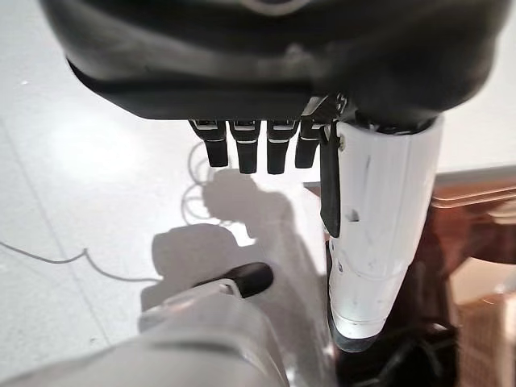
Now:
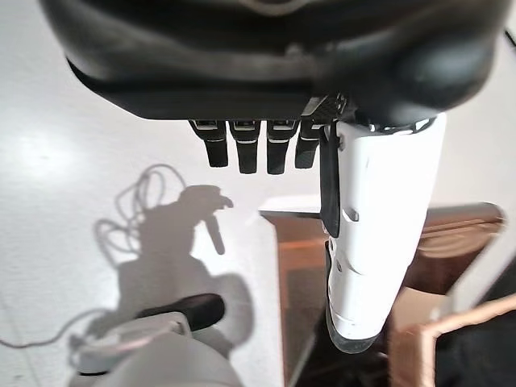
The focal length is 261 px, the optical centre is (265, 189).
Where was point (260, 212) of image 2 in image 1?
[303, 184]
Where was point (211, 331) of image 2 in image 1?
[262, 297]
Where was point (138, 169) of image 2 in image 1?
[181, 147]
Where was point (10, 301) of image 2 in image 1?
[84, 272]
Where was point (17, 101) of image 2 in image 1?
[66, 90]
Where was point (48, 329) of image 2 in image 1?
[118, 297]
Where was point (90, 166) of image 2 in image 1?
[138, 147]
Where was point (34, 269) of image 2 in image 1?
[100, 245]
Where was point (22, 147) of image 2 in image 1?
[76, 133]
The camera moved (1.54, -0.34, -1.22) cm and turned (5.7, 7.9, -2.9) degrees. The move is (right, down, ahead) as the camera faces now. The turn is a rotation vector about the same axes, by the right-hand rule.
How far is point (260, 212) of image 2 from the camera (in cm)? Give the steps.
Match in image 1: (303, 184)
Lens distortion: small
Without the rotation = (303, 184) rotated by (-5.7, -7.9, 2.9) degrees = (266, 211)
Shift in x = 266 − 260 = 6 px, too small to triangulate
Depth by eye ≈ 65.4 cm
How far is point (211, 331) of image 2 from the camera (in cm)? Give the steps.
Match in image 1: (262, 297)
Lens distortion: small
Without the rotation = (262, 297) rotated by (-5.7, -7.9, 2.9) degrees = (218, 329)
Shift in x = 218 − 211 = 7 px, too small to triangulate
Depth by eye ≈ 57.3 cm
